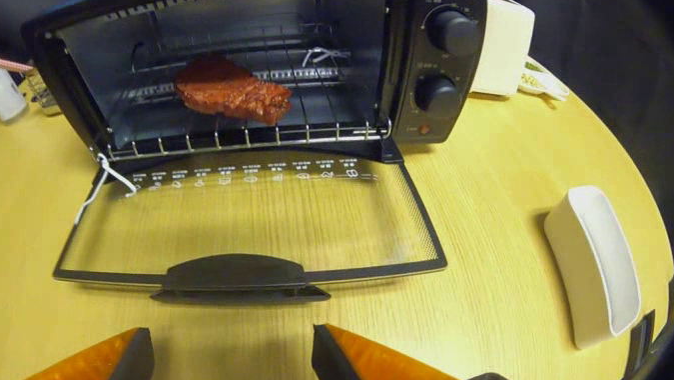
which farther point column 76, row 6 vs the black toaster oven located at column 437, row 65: The black toaster oven located at column 437, row 65
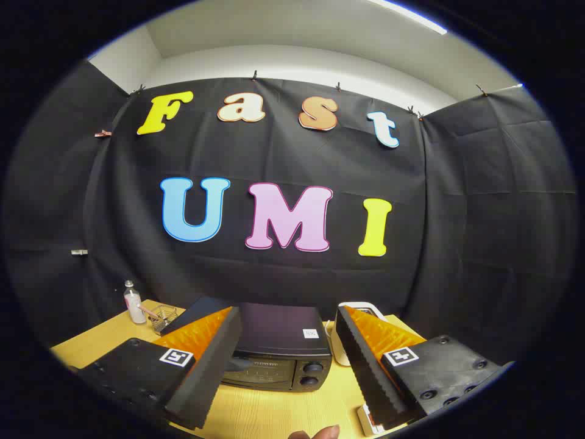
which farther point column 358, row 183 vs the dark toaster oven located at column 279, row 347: Point column 358, row 183
